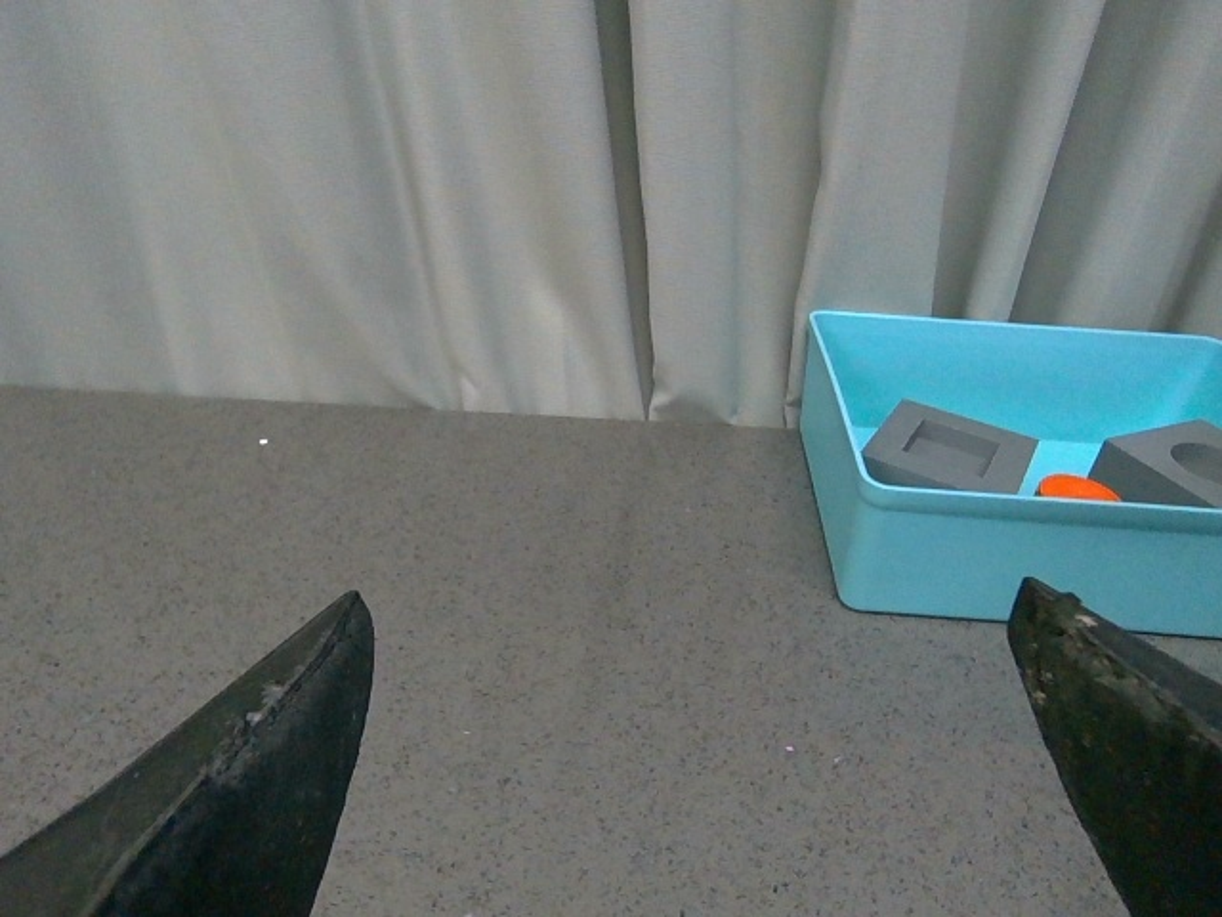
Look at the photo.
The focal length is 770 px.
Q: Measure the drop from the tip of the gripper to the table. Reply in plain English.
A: To bring its tips level with the table, the hand must descend 26.5 cm.
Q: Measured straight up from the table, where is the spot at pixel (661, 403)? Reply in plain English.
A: Measured up from the table, the spot at pixel (661, 403) is at 2.2 cm.
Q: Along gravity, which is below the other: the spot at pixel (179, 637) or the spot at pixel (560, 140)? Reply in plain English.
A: The one that's lower is the spot at pixel (179, 637).
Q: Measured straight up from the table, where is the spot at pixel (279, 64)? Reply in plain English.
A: Measured up from the table, the spot at pixel (279, 64) is at 27.0 cm.
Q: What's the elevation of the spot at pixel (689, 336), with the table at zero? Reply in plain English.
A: Measured up from the table, the spot at pixel (689, 336) is at 8.8 cm.
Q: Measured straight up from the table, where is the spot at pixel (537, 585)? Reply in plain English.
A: Measured up from the table, the spot at pixel (537, 585) is at 0.0 cm.
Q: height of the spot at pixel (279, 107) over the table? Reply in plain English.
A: The spot at pixel (279, 107) is 24.3 cm above the table.
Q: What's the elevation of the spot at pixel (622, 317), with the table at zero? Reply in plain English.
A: Measured up from the table, the spot at pixel (622, 317) is at 9.6 cm.
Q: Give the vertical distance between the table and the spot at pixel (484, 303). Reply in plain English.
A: The spot at pixel (484, 303) is 9.8 cm above the table.
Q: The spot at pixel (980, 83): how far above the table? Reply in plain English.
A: Relative to the table, the height of the spot at pixel (980, 83) is 27.2 cm.
